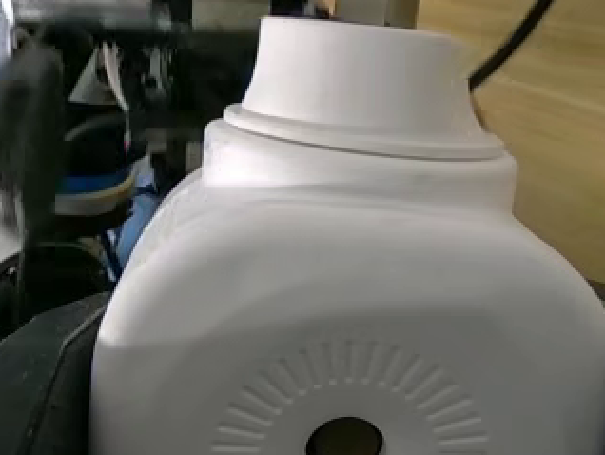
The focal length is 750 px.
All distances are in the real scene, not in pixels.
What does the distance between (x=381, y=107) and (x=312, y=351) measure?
0.026m

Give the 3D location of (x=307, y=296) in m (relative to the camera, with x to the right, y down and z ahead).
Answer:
(0.000, 0.007, 0.073)

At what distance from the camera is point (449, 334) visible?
7.5 cm

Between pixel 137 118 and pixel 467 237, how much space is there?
0.127m

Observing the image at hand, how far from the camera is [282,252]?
0.072 metres

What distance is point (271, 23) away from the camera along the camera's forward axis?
0.082m

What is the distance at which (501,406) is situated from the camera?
0.077m

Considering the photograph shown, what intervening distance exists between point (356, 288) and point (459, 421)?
1.9 centimetres

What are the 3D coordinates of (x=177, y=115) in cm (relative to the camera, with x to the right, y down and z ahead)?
(-3.1, -2.8, 18.4)

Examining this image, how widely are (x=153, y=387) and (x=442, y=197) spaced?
35mm

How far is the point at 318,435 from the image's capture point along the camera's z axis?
81mm

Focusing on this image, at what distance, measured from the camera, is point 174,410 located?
0.242ft

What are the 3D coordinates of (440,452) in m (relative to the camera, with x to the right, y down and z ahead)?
(0.015, 0.024, 0.079)

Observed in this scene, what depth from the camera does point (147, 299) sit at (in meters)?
0.072

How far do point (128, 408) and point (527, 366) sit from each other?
40mm

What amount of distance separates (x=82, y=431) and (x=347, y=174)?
3.9 cm

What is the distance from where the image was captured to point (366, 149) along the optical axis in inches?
3.03

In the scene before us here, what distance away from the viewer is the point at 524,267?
0.246 ft
